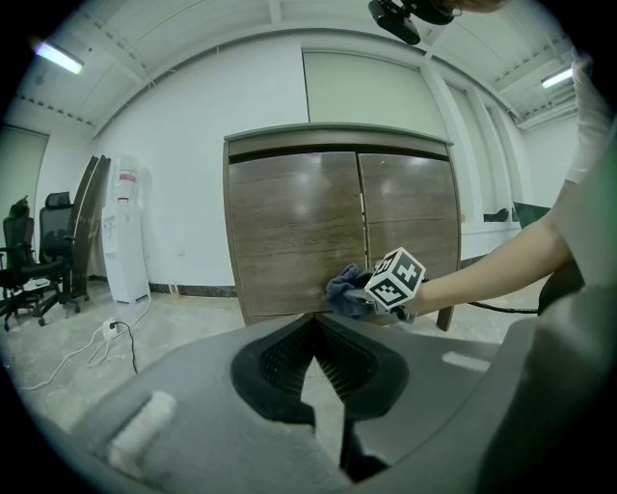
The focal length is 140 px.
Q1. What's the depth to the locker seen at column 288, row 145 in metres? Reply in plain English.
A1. Its depth is about 0.350m.

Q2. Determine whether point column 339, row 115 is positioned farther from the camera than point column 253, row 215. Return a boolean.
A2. True

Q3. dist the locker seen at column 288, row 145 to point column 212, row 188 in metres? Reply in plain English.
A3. My estimate is 0.819m.

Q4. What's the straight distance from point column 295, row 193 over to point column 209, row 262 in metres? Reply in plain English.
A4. Looks like 0.913m.

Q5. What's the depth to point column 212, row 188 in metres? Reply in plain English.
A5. 0.869m from the camera.

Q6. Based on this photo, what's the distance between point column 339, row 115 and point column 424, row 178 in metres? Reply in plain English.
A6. My estimate is 1.078m.

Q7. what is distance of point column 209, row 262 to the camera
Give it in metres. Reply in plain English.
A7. Depth: 0.914m.

